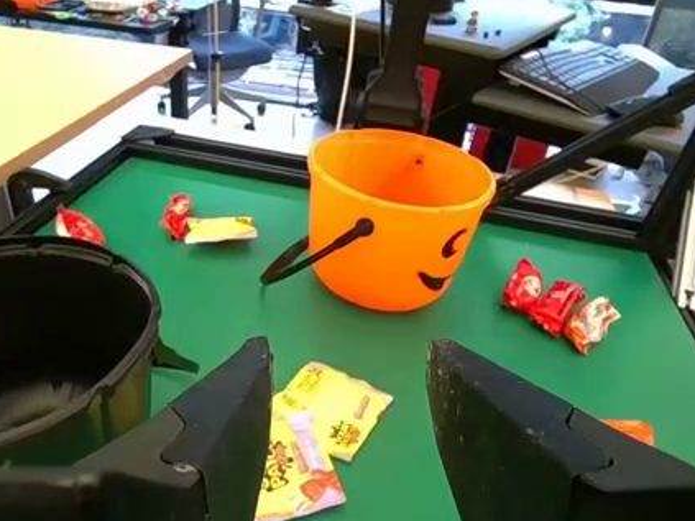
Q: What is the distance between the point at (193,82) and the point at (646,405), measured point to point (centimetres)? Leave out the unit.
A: 268.3
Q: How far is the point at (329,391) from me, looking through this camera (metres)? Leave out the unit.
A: 0.435
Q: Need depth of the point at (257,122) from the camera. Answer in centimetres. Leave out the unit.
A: 310.5
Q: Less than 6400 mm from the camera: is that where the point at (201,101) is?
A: Yes.
